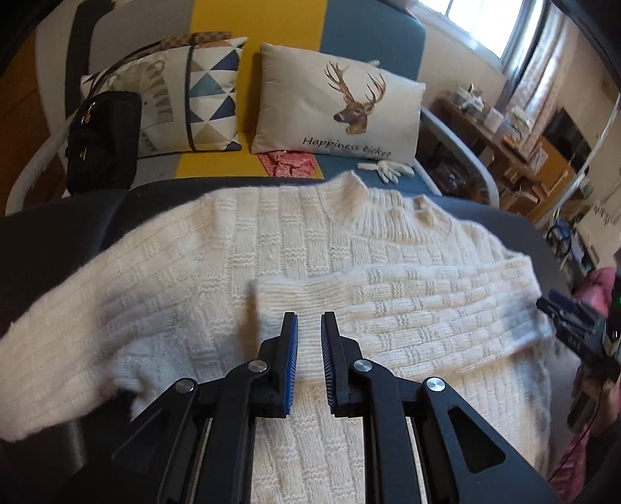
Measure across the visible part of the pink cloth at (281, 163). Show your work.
Real size ≈ 14.7 cm
Opposite edges: (261, 162), (318, 165)
Size in pixels = √((318 − 261)² + (165 − 162)²) = 57 px
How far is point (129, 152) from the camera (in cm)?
39.2
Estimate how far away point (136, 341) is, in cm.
12.0
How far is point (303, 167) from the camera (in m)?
0.569
